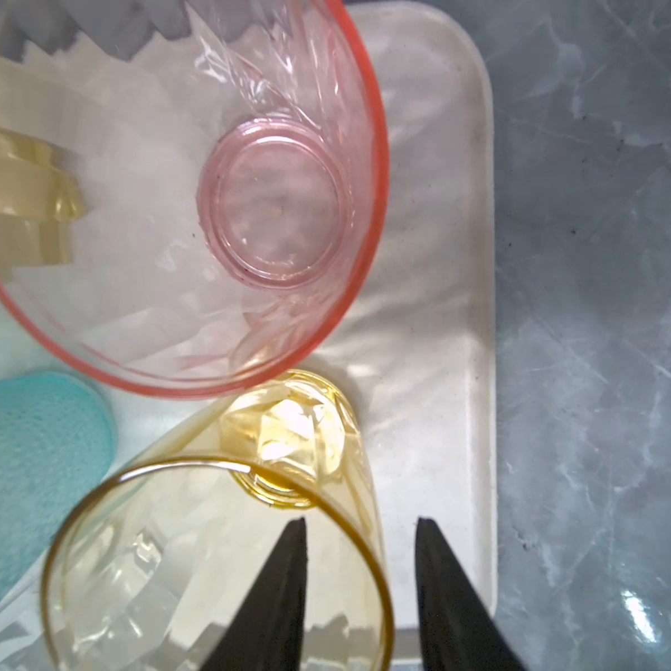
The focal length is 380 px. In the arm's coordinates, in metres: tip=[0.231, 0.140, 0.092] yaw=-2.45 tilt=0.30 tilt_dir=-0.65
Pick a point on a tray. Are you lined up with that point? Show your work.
Tray: at (406, 355)
Spot straight below the gripper: (365, 408)
Error right in the picture ≈ 0.018 m
Error up in the picture ≈ 0.024 m
Picture right, in the arm's axes = (cos(yaw), sin(yaw)) = (cos(-2.45), sin(-2.45)) = (-0.770, -0.638)
Picture up, in the arm's axes = (-sin(yaw), cos(yaw)) = (0.638, -0.770)
Move = error right · picture right + error up · picture up = 0.018 · (-0.770, -0.638) + 0.024 · (0.638, -0.770) = (0.001, -0.030) m
New position = tip + move = (0.231, 0.140) + (0.001, -0.030) = (0.232, 0.110) m
Length of the move = √(0.001² + (-0.030)²) = 0.030 m
Lined up (within 0.02 m)? 0.030 ≥ 0.02, so no
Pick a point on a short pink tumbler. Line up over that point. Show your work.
Short pink tumbler: at (190, 119)
Spot straight below the gripper: (365, 408)
Error right in the picture ≈ -0.071 m
Error up in the picture ≈ 0.116 m
Picture right, in the arm's axes = (cos(yaw), sin(yaw)) = (cos(-2.45), sin(-2.45)) = (-0.770, -0.638)
Picture up, in the arm's axes = (-sin(yaw), cos(yaw)) = (0.638, -0.770)
Move = error right · picture right + error up · picture up = -0.071 · (-0.770, -0.638) + 0.116 · (0.638, -0.770) = (0.129, -0.044) m
New position = tip + move = (0.231, 0.140) + (0.129, -0.044) = (0.360, 0.096) m
Length of the move = √(0.129² + (-0.044)²) = 0.136 m
Lined up before moving (within 0.02 m)? 0.136 ≥ 0.02, so no
